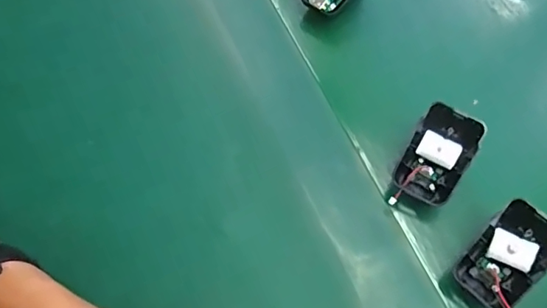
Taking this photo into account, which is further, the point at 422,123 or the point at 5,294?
the point at 422,123

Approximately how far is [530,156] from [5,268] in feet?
2.134

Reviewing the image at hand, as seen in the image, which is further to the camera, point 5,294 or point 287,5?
point 287,5

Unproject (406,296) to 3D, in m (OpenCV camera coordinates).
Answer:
(0.088, 0.094, 0.333)

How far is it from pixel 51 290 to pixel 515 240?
286 millimetres

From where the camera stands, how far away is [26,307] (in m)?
0.254

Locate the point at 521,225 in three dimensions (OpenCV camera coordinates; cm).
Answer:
(16.3, 4.7, 33.3)

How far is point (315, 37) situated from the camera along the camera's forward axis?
472 mm

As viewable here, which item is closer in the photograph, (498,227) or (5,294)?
(5,294)

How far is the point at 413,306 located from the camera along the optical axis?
1.085ft

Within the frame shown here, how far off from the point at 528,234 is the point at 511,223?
1.3 cm

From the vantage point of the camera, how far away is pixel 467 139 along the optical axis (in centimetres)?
36.3

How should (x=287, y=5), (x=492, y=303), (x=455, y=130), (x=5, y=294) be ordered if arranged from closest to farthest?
(x=5, y=294) < (x=492, y=303) < (x=455, y=130) < (x=287, y=5)

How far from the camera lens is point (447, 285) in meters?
0.360

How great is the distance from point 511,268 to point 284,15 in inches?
11.13

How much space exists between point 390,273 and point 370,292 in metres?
0.020

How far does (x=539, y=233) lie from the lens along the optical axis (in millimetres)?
330

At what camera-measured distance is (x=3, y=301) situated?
259 mm

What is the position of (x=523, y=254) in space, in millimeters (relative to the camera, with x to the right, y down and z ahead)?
(165, 66, 334)

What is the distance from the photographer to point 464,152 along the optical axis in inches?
14.27

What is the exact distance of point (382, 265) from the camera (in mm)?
343

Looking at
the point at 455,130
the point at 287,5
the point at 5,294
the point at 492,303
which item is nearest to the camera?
the point at 5,294

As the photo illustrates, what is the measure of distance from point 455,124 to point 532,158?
39.0cm
